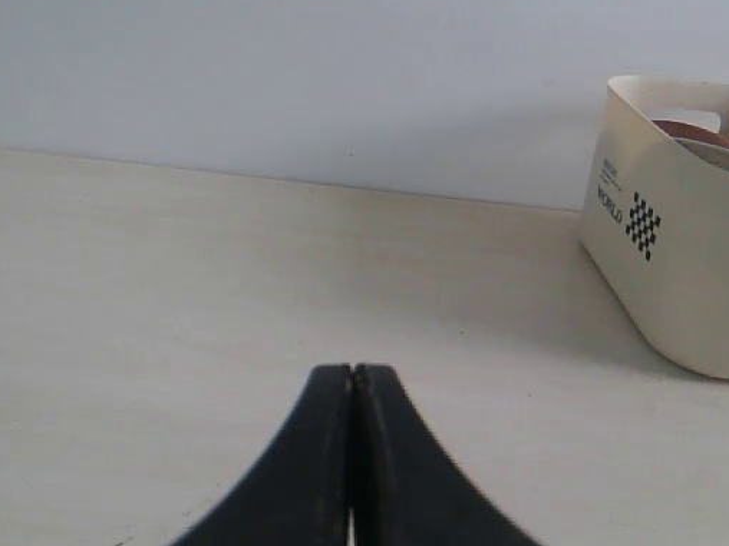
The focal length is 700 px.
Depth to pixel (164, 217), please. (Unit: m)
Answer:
0.578 m
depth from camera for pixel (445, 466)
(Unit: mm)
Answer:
87 mm
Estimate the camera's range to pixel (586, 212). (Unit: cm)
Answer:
57.9 cm
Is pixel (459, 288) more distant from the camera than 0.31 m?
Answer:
yes
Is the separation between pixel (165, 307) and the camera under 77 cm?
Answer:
yes
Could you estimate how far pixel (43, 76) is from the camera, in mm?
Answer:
619 mm
